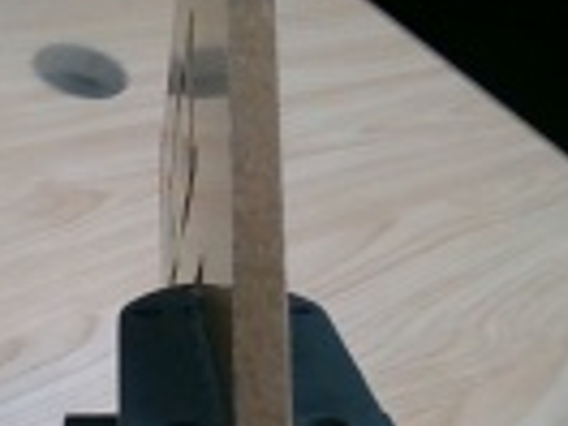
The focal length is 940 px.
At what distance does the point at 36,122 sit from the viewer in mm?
434

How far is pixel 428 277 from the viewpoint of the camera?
17.64 inches

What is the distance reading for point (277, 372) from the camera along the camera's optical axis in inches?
3.03

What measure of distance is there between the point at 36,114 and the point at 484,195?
0.238 meters

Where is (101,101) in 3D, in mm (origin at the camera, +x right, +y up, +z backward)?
(-92, 56, -466)

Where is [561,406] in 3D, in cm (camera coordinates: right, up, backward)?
(11.5, -8.3, -41.2)

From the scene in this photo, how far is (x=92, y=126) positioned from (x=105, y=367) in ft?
0.495

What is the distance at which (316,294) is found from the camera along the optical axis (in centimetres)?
41.0

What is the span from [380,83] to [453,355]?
0.215 m

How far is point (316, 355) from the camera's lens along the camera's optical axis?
9.6 cm

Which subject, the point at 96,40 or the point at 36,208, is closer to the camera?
the point at 36,208

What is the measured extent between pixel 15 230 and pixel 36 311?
0.046 metres

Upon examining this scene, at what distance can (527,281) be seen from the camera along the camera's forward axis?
1.556 ft

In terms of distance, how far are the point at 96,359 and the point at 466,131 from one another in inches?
11.99

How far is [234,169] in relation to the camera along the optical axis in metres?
0.082

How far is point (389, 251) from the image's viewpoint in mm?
453

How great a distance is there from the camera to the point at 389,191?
0.492 m

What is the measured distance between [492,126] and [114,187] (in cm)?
25.8

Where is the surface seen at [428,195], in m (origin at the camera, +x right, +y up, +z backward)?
(0.071, 0.008, -0.502)

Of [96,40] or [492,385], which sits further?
[96,40]
